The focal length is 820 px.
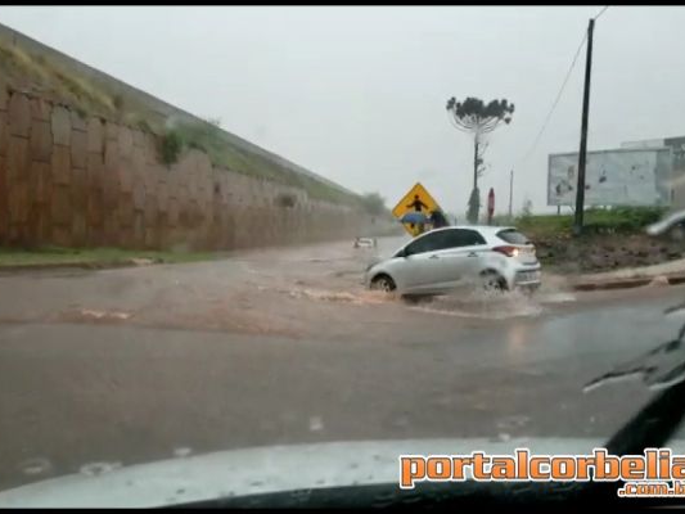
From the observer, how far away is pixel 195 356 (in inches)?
316

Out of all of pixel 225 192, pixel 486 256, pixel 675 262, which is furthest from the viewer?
pixel 225 192

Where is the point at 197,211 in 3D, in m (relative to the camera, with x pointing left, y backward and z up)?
(5.43, -30.61, 1.71)

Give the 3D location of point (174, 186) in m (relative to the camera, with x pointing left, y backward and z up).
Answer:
(5.86, -28.44, 2.44)

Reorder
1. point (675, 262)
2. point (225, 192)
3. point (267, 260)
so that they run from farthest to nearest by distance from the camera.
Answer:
point (225, 192)
point (267, 260)
point (675, 262)

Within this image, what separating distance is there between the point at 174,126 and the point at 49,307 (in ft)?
61.3

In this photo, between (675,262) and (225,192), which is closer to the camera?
(675,262)

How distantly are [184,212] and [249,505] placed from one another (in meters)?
27.2

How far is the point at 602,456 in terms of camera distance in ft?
9.88

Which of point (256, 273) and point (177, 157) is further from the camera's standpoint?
point (177, 157)

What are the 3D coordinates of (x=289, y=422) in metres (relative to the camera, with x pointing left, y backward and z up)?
(0.36, -5.61, -1.13)

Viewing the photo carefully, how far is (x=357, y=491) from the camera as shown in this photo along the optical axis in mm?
2771

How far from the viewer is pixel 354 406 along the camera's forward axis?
602 centimetres

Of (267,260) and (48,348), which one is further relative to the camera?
(267,260)

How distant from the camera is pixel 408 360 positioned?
802 cm

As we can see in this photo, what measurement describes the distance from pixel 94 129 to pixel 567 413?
1948cm

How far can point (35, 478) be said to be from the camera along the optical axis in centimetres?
435

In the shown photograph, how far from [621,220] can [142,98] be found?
15.8 metres

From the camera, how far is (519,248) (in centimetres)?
1312

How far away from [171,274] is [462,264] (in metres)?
6.49

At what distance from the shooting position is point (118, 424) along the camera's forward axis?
17.9ft

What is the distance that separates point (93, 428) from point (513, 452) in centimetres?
316

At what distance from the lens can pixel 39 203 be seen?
19.5 m
